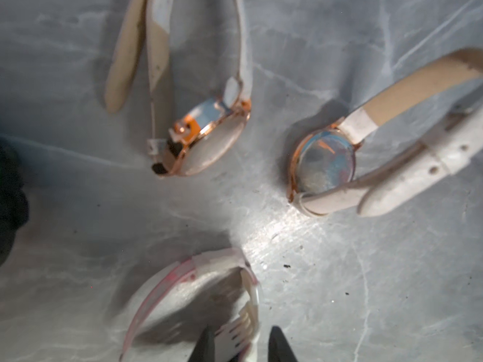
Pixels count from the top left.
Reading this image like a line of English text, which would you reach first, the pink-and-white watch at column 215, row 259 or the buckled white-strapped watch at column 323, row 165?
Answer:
the pink-and-white watch
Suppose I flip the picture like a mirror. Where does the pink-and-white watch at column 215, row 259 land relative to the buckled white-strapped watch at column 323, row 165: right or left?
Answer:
right
